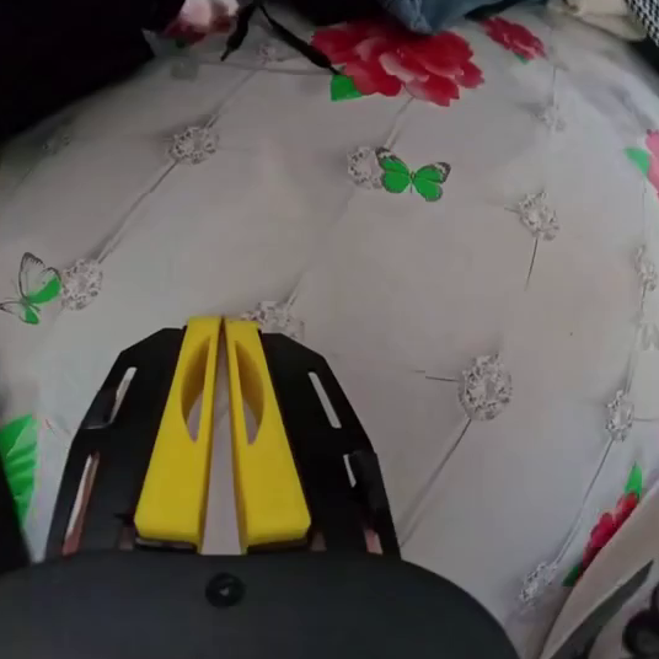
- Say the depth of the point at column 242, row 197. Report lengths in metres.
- 0.186 m
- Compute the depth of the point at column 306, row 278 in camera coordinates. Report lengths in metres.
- 0.179 m
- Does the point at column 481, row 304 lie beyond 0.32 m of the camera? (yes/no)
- No
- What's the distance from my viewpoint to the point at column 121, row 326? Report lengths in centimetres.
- 16.1 cm
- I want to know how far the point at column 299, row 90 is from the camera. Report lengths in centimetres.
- 21.0 cm
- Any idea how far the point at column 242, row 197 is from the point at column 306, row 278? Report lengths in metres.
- 0.062 m
